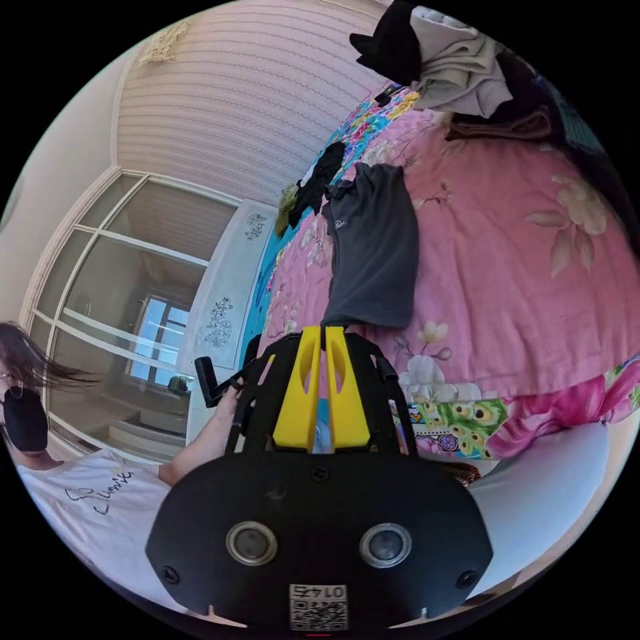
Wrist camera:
**Compute the depth of pixel [218, 291] in camera coordinates.
[A] 474.4 cm
[B] 76.2 cm
[C] 140.2 cm
[D] 257.9 cm**
C

**distance camera pixel [468, 327]
[A] 17.0 cm
[B] 10.8 cm
[C] 26.8 cm
[D] 42.1 cm**
A

**Given 80 cm, is pixel [217, 177] nearer the camera than that?
[A] Yes
[B] No**
B

**How far does pixel [468, 327] sit from pixel [358, 399]?
[A] 27.2 cm
[B] 12.1 cm
[C] 40.8 cm
[D] 18.1 cm**
D

